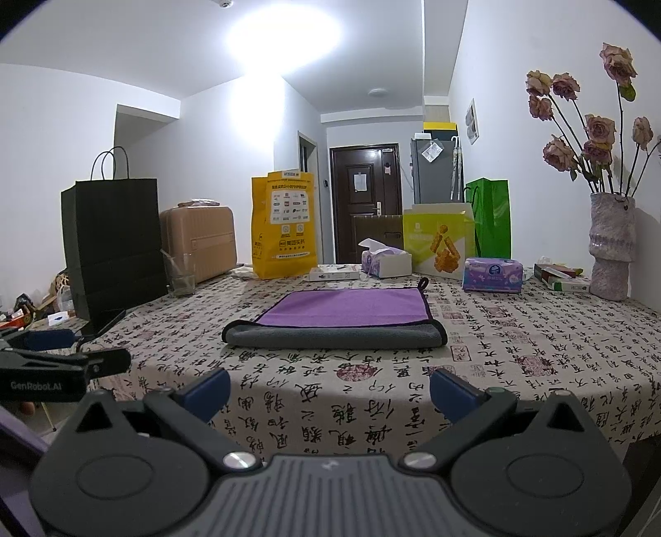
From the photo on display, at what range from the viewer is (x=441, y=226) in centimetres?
73.2

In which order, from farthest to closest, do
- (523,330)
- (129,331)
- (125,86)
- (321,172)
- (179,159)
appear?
(321,172)
(179,159)
(125,86)
(129,331)
(523,330)

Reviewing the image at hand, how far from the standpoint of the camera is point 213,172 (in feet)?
10.124

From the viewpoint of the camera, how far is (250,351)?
38.7 centimetres

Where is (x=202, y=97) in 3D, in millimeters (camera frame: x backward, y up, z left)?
(-2913, 2434, 1578)

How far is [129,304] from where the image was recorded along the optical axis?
62.5 centimetres

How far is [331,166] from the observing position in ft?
16.076

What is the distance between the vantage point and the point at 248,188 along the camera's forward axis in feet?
9.999

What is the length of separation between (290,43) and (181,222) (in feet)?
8.834

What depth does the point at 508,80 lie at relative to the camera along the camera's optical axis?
1.107 meters

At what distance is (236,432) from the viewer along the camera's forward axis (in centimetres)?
31.9

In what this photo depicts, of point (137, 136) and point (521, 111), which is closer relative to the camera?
point (521, 111)

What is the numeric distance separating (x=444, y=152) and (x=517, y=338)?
124.95 inches

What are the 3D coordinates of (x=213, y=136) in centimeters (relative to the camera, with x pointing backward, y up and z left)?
(-299.4, 185.8, 136.7)

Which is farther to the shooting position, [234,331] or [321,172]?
[321,172]

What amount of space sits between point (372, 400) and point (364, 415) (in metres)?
0.017

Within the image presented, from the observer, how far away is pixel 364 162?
4761 mm

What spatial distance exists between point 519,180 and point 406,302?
4.191 feet

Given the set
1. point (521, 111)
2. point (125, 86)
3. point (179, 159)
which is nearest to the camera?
point (521, 111)

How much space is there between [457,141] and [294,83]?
2.119 m

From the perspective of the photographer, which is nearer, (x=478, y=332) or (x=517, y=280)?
(x=478, y=332)

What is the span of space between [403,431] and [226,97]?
3794 mm

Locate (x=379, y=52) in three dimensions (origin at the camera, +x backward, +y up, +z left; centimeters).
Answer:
(-242.1, 256.1, -49.2)
